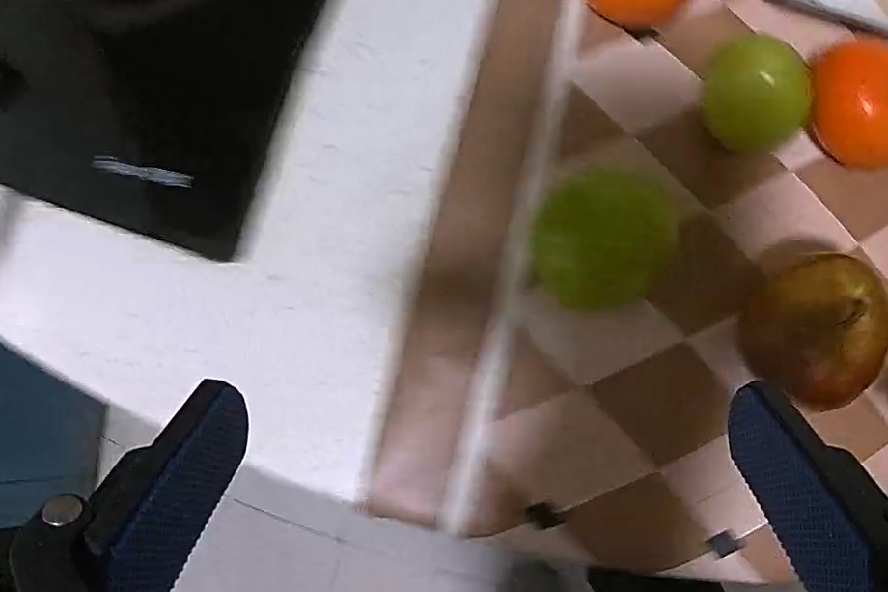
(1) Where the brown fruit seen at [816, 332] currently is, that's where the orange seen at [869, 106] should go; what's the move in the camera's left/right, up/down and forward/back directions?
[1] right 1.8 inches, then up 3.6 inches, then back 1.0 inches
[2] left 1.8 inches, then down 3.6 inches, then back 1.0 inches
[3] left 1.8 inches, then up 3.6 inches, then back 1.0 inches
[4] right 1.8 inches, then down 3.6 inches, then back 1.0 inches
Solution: [2]
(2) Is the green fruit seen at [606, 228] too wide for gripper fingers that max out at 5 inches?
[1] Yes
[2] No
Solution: [2]
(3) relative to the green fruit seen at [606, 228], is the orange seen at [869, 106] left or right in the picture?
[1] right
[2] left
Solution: [1]
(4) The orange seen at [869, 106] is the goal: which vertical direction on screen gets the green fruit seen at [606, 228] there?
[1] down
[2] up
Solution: [2]
